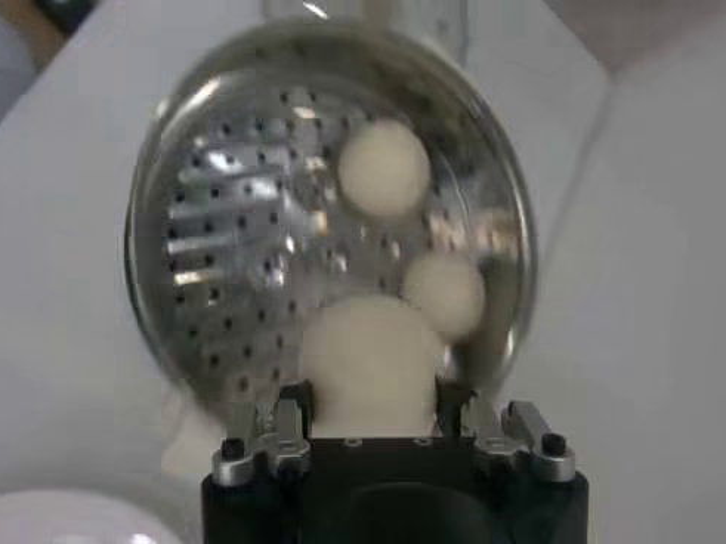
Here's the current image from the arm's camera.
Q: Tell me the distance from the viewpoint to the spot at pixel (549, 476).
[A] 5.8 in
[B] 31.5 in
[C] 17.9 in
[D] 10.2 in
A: A
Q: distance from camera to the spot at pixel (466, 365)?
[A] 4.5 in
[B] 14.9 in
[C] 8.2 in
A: B
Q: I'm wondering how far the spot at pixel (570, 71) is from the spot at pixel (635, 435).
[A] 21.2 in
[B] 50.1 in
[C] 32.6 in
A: A
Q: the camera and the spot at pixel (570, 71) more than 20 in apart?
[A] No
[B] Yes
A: B
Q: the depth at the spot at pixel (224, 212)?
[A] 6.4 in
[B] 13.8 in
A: B
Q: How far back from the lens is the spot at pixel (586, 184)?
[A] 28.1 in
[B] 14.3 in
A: A
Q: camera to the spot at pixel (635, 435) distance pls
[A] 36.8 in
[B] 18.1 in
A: B
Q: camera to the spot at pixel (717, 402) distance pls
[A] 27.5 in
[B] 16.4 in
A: B
